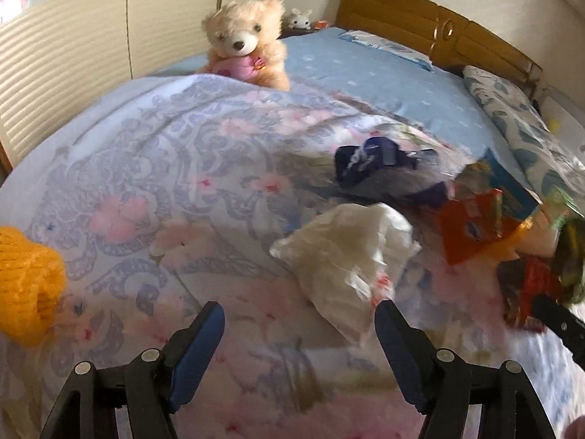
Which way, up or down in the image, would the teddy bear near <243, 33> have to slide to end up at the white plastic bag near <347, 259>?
Down.
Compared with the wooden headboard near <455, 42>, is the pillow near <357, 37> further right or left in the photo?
Left.
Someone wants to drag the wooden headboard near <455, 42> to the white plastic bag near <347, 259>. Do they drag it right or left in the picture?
Left.
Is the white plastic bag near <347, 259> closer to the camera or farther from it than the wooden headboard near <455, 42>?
Closer.
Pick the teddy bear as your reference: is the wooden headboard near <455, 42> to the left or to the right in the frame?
Right.
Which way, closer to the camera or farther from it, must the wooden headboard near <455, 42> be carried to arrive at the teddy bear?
Closer.
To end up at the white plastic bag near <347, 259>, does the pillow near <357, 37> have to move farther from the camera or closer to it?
Closer.
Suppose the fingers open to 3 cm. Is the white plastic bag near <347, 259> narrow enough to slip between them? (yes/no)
No.
